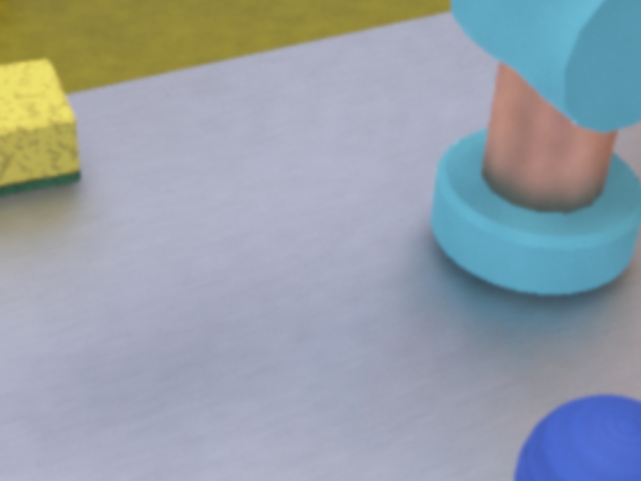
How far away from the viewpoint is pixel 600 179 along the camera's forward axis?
543 mm

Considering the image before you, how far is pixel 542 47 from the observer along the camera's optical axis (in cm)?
47.4

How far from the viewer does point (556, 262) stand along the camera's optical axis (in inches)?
20.98

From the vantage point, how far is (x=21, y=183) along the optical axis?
0.589m

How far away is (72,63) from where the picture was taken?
8.039 ft

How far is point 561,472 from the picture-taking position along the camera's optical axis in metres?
0.394

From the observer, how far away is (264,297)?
0.539 meters

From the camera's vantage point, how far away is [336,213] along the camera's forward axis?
592mm

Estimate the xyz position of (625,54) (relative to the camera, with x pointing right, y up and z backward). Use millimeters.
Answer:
(126, 77, -477)

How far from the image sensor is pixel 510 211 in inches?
21.33
